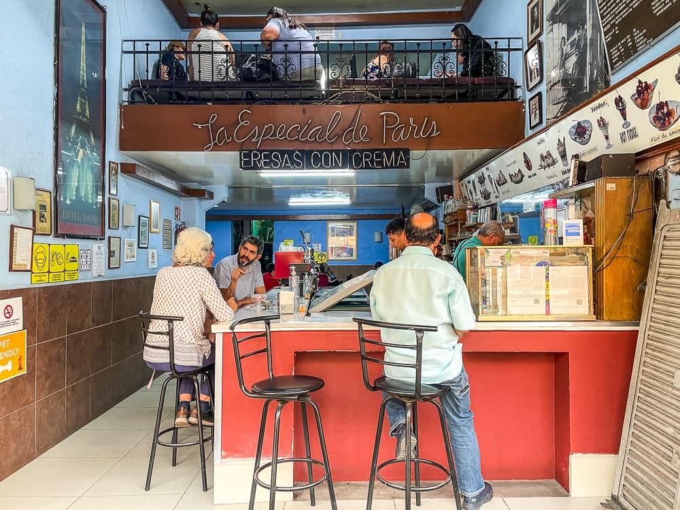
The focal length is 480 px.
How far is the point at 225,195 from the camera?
883cm

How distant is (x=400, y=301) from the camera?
259cm

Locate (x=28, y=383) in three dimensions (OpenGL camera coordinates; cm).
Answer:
(-239, -99, -369)

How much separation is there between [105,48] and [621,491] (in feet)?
19.4

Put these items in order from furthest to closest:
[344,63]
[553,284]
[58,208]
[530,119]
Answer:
1. [344,63]
2. [530,119]
3. [58,208]
4. [553,284]

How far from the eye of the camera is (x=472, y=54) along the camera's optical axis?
6.14 m

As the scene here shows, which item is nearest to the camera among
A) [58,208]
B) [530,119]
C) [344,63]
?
[58,208]

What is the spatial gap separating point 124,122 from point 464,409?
4.86 metres

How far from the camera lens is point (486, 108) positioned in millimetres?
5645

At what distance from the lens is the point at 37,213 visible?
12.6 ft

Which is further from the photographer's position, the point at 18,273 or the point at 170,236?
the point at 170,236

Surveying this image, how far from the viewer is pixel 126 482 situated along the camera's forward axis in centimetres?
336

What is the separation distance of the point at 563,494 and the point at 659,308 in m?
1.32

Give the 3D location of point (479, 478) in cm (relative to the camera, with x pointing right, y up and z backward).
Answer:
(83, -132, -284)

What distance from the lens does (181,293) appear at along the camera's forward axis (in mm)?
3154

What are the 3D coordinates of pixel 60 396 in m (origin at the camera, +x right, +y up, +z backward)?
(-2.41, -1.22, -4.14)

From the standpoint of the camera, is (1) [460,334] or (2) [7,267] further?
(2) [7,267]

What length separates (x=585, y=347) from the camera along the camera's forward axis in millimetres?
3068

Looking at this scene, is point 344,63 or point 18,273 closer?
point 18,273

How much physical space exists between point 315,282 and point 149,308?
2304 mm

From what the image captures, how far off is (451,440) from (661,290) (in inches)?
59.6

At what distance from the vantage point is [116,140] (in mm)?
5465

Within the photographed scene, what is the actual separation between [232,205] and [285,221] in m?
1.72
